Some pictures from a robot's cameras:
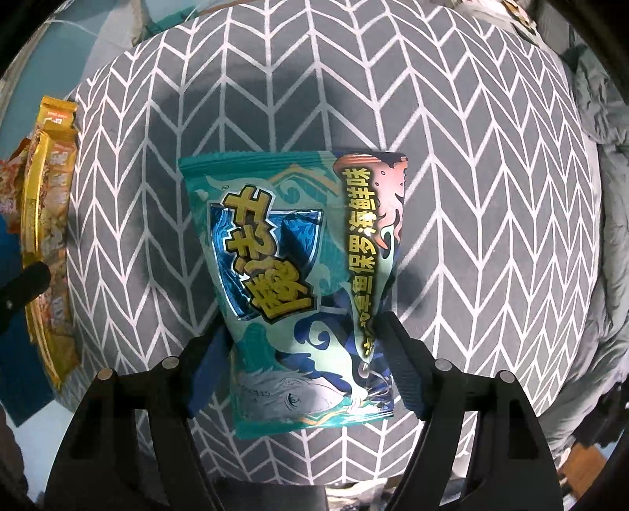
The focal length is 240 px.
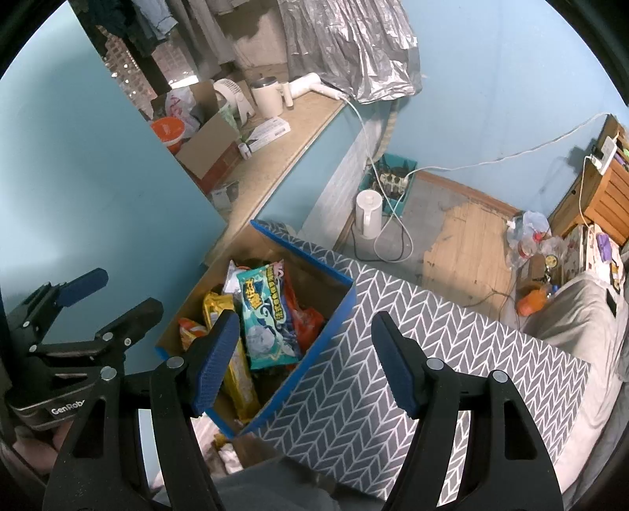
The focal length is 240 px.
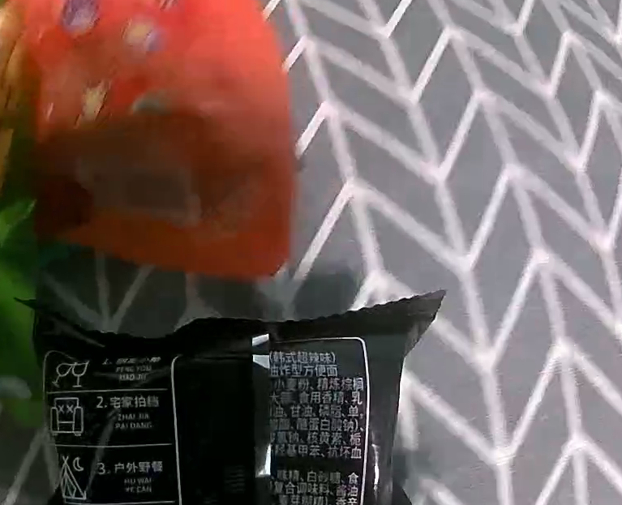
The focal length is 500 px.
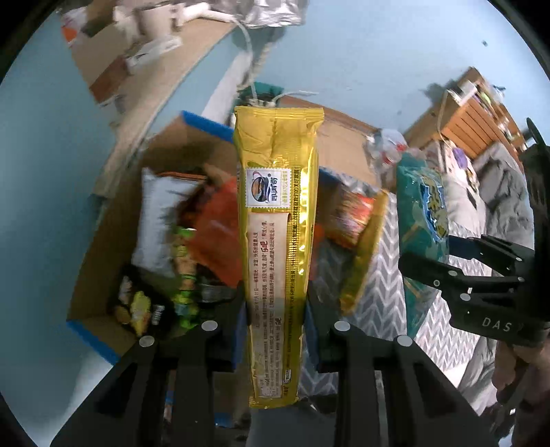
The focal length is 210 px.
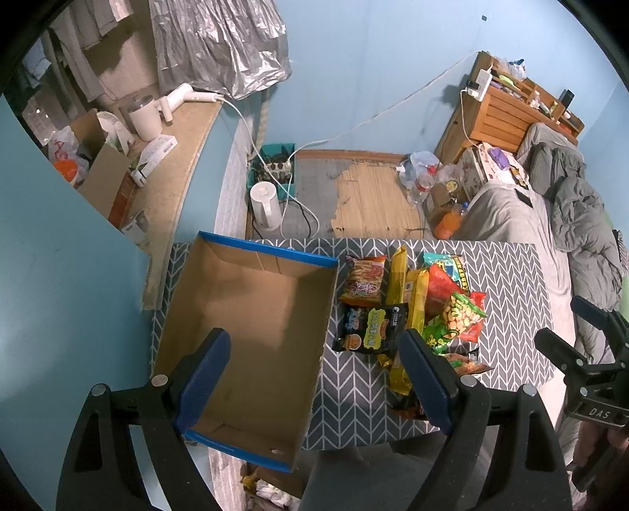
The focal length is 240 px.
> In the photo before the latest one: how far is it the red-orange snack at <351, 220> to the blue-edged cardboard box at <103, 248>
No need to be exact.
About 330 mm.
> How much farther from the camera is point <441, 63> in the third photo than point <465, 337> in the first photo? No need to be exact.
34 mm.
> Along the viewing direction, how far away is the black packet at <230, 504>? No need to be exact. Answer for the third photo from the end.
About 80 mm.
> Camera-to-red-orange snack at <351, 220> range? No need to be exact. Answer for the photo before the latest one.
About 291 mm.
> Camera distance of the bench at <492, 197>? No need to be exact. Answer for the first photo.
About 99 mm.
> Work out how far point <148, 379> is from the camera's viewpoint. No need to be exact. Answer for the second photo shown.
About 70 mm.
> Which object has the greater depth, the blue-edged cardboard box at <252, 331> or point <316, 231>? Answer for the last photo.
Point <316, 231>.
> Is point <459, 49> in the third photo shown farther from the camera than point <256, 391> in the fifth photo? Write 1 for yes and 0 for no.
0
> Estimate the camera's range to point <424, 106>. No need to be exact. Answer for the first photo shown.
About 96 mm.
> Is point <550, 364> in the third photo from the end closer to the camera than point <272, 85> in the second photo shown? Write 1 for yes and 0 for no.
1
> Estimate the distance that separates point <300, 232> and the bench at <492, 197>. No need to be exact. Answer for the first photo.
About 107 mm.
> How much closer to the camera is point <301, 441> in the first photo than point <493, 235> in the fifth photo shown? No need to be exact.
757 mm.
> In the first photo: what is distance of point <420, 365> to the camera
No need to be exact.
About 65 mm.
